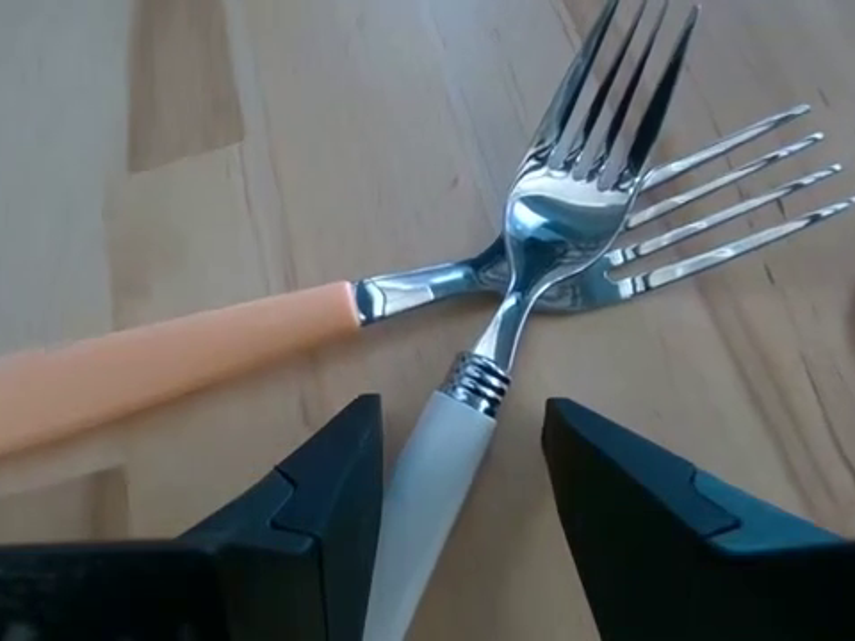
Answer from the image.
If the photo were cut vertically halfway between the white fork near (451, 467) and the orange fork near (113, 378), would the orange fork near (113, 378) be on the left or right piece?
left
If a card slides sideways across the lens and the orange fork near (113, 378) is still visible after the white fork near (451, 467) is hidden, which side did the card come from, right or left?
right
